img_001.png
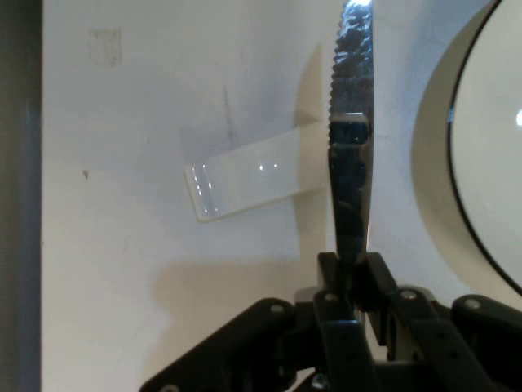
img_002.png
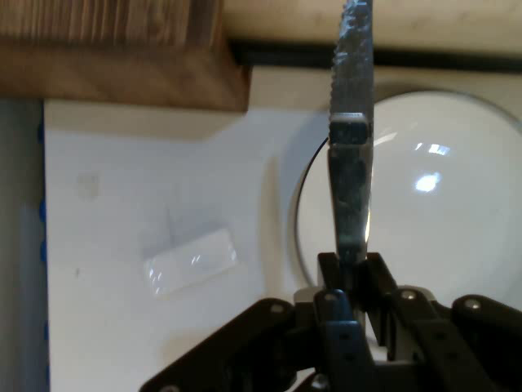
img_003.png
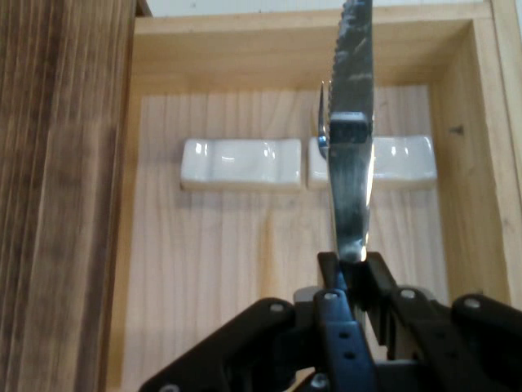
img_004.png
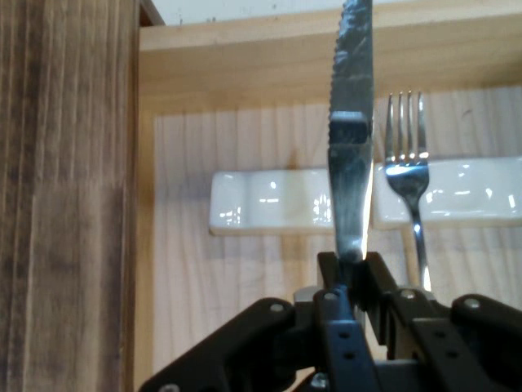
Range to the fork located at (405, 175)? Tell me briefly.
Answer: 13 inches from the camera.
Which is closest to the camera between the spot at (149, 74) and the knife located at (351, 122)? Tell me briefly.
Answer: Closer: the knife located at (351, 122)
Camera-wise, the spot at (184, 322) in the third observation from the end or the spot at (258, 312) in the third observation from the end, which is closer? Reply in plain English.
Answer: The spot at (258, 312) in the third observation from the end, I think.
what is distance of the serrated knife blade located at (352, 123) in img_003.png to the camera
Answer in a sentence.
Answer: I'd say 6 inches.
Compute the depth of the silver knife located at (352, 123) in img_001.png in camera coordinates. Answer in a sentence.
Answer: I'd estimate 6 inches.
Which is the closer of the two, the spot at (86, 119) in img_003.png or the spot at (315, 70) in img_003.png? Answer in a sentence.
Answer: The spot at (86, 119) in img_003.png is nearer the lens.
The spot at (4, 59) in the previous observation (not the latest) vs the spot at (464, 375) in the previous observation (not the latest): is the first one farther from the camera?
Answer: Yes
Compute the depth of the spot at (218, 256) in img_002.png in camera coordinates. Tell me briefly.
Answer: Looks like 15 inches.
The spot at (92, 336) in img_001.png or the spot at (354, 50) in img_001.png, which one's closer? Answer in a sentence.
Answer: Pretty sure it's the spot at (354, 50) in img_001.png.
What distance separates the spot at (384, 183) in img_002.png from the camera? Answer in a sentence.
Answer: I'd say 15 inches.
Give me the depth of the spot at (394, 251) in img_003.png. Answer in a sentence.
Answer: Its depth is about 16 inches.
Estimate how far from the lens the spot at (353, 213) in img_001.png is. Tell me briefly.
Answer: Roughly 7 inches.
